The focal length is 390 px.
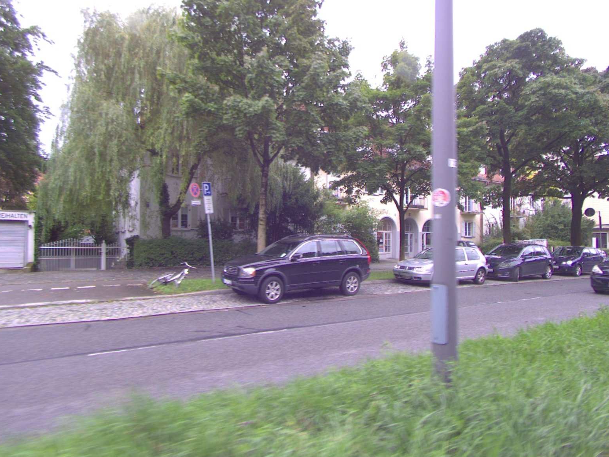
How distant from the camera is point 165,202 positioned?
19.0 meters

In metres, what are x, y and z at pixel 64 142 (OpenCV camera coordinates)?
(-9.00, -3.08, 14.02)

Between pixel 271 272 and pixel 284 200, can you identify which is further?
pixel 284 200

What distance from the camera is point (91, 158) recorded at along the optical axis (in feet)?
48.2

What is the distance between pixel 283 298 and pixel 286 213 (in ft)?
37.7

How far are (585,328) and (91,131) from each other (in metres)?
15.4

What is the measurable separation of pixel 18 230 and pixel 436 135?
21323mm

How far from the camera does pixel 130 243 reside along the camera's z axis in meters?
20.9

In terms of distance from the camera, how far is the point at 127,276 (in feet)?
43.9

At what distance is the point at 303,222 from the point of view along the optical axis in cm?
2255

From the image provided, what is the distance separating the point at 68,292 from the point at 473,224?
36.0 meters

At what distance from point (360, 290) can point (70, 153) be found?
472 inches

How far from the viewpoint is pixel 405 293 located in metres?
11.5

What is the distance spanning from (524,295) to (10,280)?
15.4 m

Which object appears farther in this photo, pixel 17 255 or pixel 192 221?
pixel 192 221

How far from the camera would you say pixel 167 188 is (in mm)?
21921

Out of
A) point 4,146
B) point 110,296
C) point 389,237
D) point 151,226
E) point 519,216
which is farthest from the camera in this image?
point 519,216

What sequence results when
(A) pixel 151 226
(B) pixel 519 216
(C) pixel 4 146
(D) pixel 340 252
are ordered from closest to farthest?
1. (D) pixel 340 252
2. (A) pixel 151 226
3. (C) pixel 4 146
4. (B) pixel 519 216

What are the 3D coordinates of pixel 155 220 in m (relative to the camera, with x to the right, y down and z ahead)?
(-8.48, -0.46, 21.57)

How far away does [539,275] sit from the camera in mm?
18193

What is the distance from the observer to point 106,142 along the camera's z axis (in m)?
14.1

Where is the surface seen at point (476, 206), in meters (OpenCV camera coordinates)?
(16.58, -2.00, 38.56)
